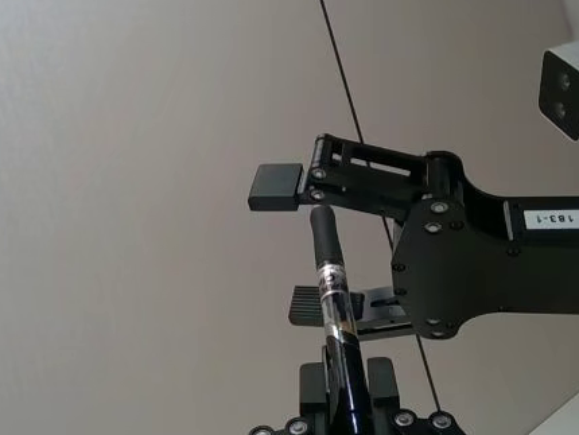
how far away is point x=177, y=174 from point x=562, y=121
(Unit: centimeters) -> About 27.7 centimeters apart.
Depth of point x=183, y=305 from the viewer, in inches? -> That's 16.2 inches.
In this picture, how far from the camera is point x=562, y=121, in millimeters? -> The depth is 295 millimeters.
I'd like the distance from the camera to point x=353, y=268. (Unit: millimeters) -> It's roughly 492 millimeters from the lens.
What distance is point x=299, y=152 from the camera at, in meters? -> I'd say 0.476 meters.
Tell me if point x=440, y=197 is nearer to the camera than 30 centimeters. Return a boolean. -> true
